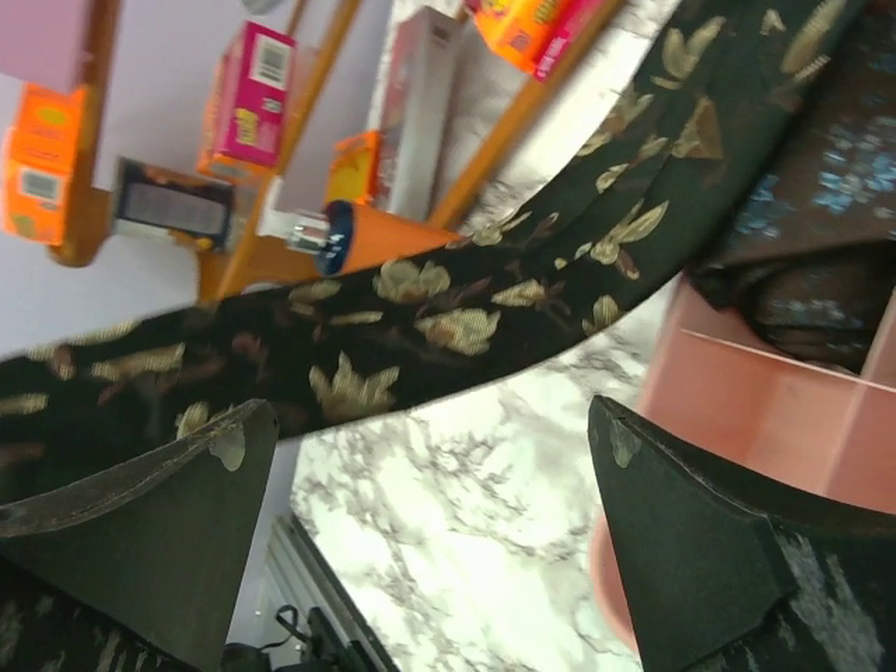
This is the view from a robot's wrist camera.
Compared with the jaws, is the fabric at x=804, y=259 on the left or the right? right
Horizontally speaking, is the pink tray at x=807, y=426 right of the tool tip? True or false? true
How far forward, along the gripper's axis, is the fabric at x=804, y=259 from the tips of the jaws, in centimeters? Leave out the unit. 4.8
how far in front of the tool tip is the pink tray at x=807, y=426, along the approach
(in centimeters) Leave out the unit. 4.1
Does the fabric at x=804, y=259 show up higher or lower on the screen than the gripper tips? higher
